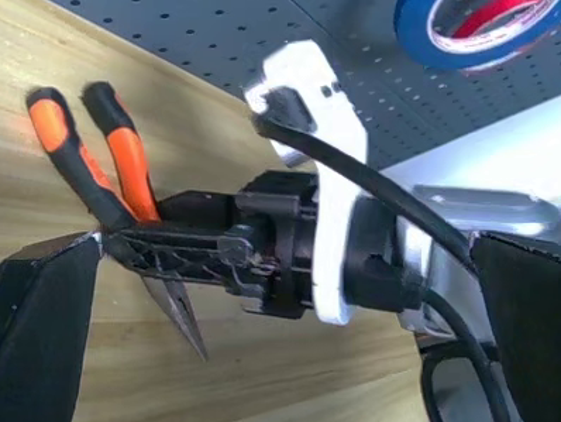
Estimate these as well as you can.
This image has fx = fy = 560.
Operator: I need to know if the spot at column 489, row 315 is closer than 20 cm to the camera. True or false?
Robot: True.
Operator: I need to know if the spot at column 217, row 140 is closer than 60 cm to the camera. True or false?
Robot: True.
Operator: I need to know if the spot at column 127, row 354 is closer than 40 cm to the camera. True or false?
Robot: True.
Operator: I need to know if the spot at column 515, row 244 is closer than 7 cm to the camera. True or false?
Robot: False.
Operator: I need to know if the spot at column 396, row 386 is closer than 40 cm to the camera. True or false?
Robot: False.
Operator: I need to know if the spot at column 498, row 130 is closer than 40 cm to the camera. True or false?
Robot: False.
